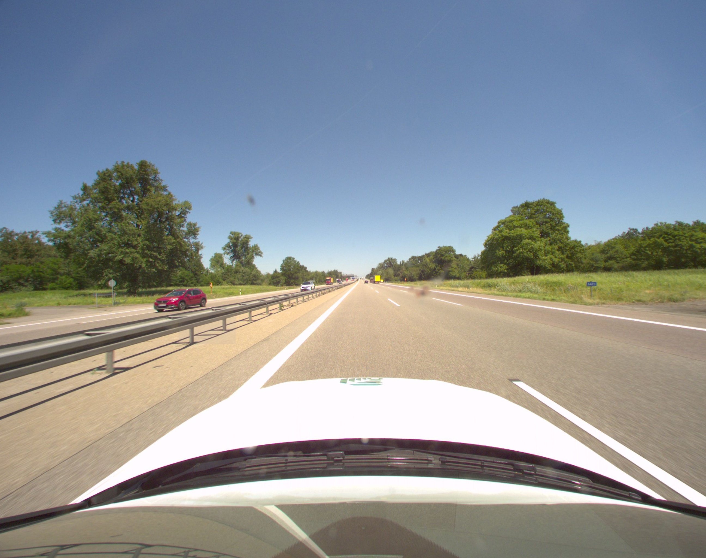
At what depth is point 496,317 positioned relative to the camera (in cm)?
1044

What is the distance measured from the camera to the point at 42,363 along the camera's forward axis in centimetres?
339

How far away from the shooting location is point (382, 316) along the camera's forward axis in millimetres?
11065

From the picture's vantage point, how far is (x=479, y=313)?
11.7 m

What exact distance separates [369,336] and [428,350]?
78.4 inches

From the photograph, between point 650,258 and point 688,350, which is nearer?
point 688,350

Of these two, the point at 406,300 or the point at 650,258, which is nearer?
the point at 406,300

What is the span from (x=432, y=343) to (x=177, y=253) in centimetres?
5613

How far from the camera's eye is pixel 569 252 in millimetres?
52349

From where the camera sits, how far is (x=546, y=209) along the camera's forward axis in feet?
183

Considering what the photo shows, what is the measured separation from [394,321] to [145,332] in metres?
7.25

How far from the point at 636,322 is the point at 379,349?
944 cm

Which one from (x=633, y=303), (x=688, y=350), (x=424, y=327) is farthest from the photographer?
(x=633, y=303)

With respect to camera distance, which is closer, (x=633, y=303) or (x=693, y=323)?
(x=693, y=323)

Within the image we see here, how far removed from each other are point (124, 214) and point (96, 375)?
48.9 m

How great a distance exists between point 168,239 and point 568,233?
2843 inches

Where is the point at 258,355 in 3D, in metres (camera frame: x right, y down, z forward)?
(-2.05, 1.59, 5.45)

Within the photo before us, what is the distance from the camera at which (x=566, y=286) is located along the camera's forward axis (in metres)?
23.7

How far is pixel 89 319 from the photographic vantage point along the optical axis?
16.1 metres

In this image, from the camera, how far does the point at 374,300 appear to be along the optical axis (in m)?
19.6

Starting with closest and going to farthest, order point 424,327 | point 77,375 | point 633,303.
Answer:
point 77,375, point 424,327, point 633,303

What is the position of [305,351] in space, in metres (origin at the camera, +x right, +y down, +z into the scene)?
(-1.14, 1.58, 5.76)

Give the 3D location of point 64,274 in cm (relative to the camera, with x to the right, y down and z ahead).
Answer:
(-8674, -93, 7797)
